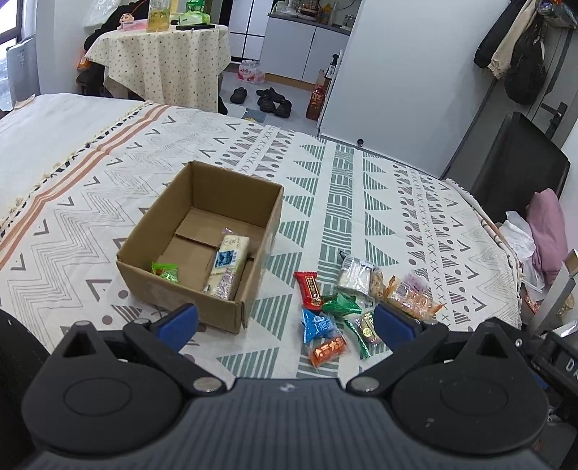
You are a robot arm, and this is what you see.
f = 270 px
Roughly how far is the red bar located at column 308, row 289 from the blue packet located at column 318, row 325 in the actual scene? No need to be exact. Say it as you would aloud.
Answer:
six centimetres
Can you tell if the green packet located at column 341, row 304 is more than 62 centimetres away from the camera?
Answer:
no
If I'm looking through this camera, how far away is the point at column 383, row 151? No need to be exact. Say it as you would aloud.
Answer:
one hundred sixty-five centimetres
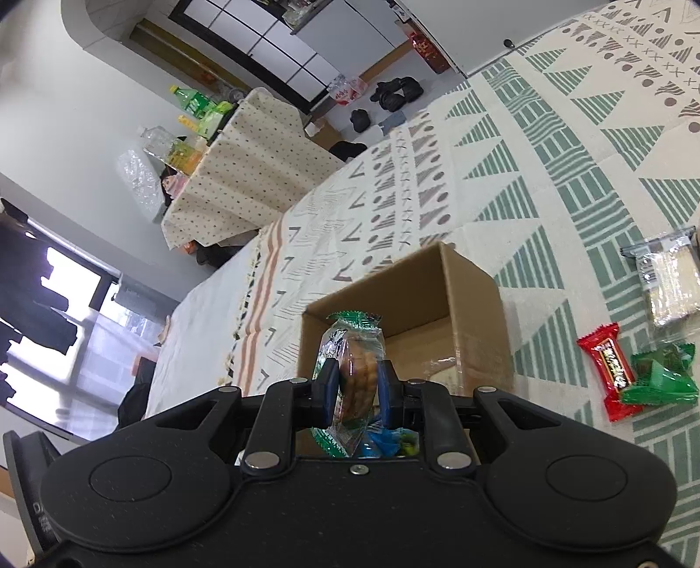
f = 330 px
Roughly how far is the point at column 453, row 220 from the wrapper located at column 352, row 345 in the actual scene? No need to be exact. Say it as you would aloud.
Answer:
twenty-six centimetres
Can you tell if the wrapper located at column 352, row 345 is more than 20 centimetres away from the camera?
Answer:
no
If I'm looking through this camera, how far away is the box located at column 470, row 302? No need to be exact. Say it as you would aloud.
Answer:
nineteen centimetres
